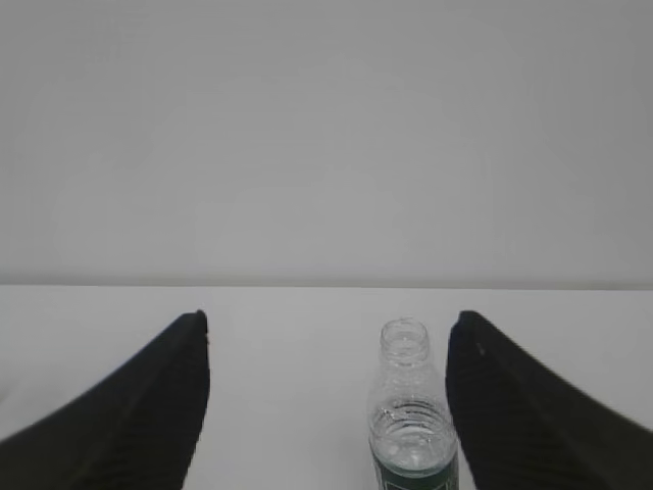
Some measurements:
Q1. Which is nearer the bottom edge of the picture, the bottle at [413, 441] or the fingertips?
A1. the bottle at [413, 441]

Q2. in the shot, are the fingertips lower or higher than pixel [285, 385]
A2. higher

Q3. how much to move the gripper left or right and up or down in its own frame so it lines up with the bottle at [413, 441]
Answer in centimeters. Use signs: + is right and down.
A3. (5.7, 17.7)

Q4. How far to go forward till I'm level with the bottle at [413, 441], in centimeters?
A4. 12.7

